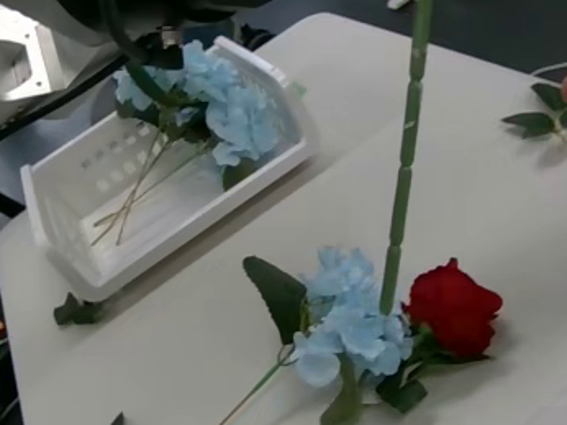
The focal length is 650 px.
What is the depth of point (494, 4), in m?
2.47
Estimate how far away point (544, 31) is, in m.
2.19
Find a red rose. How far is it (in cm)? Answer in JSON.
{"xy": [461, 315], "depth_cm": 51.9}
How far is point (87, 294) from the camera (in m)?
0.78
